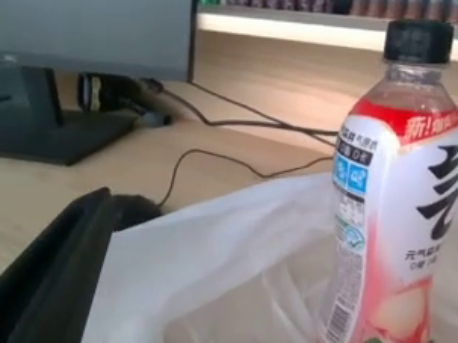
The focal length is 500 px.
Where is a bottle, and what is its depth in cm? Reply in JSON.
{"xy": [401, 147], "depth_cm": 21.5}
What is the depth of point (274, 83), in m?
0.660
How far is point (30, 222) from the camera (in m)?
0.500
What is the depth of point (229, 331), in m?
0.332
